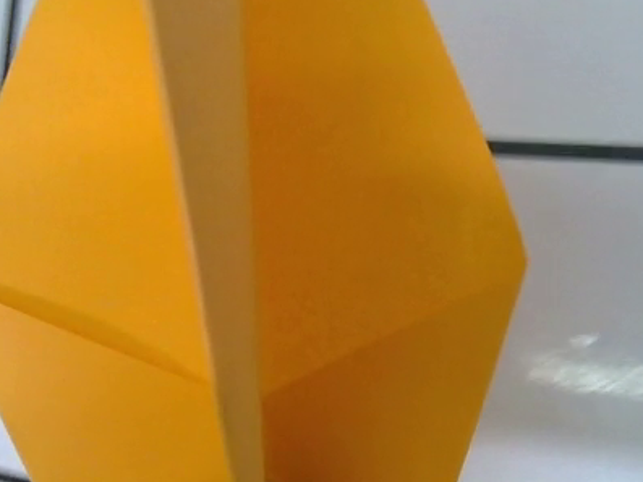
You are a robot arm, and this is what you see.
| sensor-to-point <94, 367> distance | 7.8 cm |
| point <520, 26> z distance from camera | 15.6 cm |
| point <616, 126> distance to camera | 15.0 cm |
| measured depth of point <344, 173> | 7.8 cm |
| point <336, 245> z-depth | 7.7 cm |
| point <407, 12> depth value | 8.2 cm |
